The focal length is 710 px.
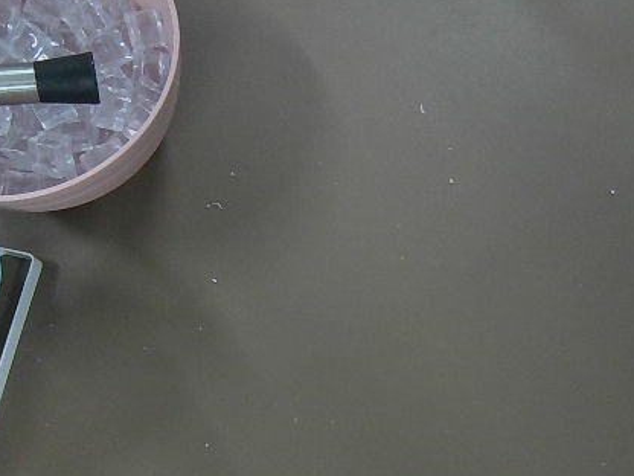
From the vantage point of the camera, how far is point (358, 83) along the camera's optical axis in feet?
1.761

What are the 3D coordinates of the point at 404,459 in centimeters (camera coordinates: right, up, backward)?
(5.6, -14.3, -44.8)

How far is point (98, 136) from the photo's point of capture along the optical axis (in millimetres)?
483

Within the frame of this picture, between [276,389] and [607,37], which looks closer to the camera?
[276,389]

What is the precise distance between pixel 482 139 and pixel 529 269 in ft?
0.333

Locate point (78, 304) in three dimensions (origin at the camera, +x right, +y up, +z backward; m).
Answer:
(-0.164, -0.046, -0.488)

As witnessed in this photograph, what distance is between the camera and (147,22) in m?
0.497

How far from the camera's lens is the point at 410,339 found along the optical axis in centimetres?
47.3

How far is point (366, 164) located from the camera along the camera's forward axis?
51.5cm

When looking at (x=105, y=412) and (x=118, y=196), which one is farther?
(x=118, y=196)

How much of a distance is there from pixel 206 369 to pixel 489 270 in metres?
0.205

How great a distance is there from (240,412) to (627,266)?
282mm

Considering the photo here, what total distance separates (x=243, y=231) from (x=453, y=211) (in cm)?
14.9

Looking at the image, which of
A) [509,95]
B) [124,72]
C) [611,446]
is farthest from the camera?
[509,95]

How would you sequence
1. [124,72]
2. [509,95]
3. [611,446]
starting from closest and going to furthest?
[611,446] → [124,72] → [509,95]

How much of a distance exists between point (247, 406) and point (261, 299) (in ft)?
0.239

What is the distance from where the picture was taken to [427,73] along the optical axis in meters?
0.538

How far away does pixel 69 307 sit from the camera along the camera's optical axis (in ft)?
1.597

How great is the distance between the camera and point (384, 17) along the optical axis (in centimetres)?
55.4

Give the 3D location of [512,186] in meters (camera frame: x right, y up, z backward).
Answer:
(0.139, 0.036, -0.506)

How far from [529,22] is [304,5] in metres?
0.172

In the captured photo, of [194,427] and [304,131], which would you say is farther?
[304,131]

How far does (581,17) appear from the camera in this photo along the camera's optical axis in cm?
54.9
